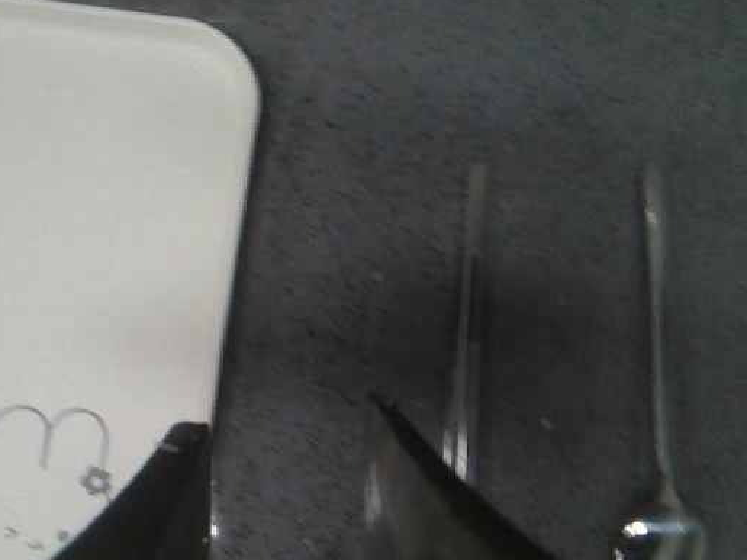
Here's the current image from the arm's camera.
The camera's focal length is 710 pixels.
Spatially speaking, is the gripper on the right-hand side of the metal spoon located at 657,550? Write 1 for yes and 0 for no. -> 0
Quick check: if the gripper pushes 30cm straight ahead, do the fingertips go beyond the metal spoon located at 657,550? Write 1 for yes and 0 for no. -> 1
